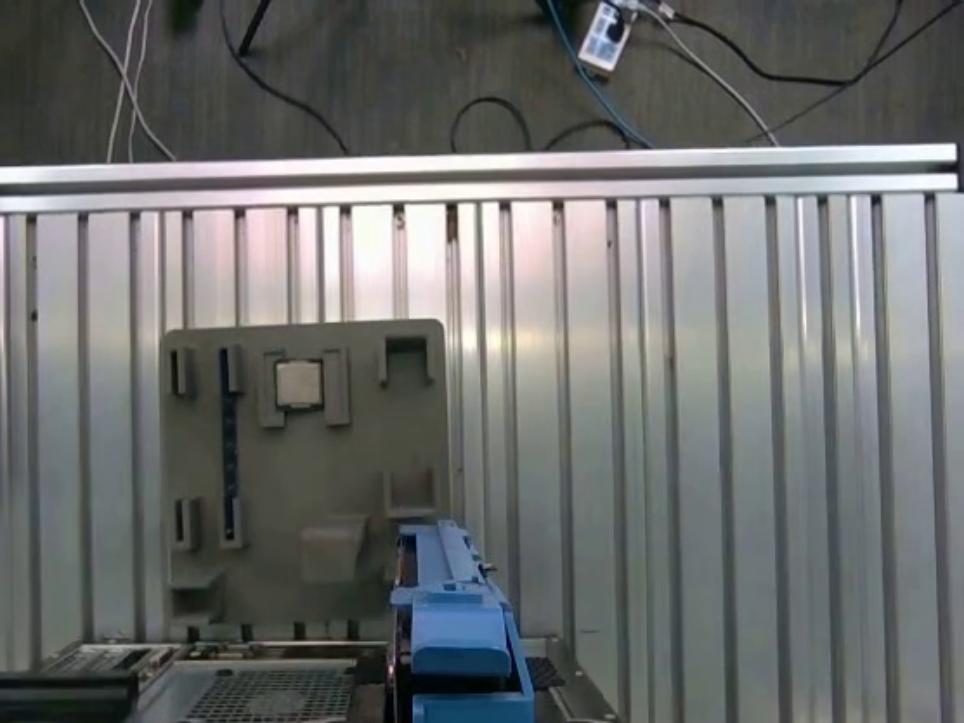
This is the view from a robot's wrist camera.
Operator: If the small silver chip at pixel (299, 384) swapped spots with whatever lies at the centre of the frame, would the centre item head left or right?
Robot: Left.
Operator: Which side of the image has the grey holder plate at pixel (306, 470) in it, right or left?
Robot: Left.
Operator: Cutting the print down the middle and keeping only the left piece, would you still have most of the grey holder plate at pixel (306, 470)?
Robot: Yes.
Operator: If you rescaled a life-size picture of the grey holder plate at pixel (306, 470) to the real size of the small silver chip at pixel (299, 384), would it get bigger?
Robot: No.
